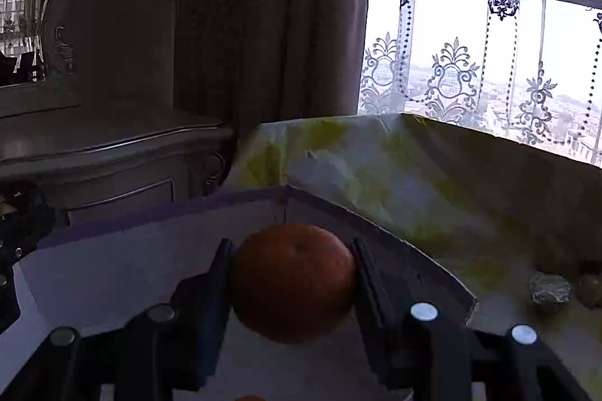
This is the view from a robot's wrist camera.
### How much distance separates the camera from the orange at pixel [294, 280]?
I'd say 3.7 inches.

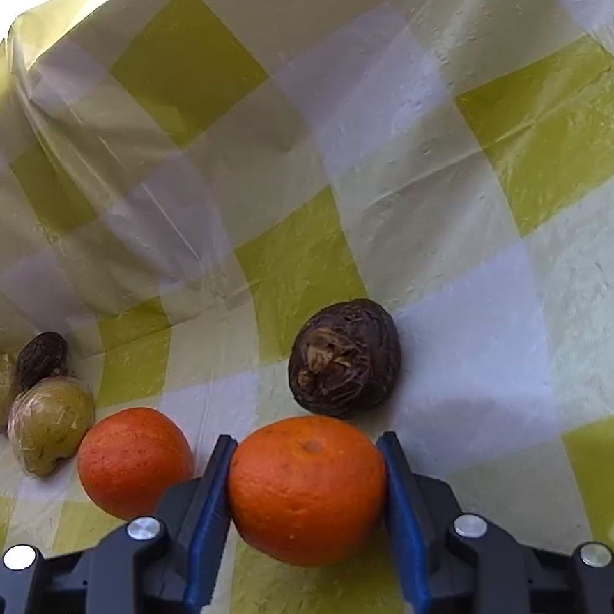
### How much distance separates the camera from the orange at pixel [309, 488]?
I'd say 3.6 inches.

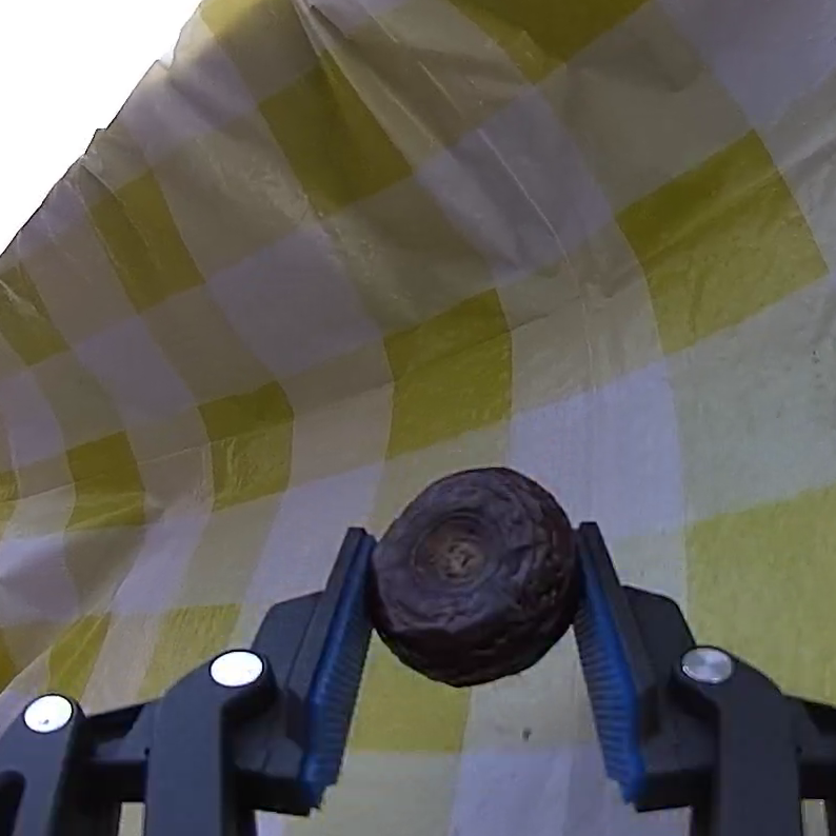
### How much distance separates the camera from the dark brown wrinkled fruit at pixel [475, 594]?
I'd say 3.9 inches.

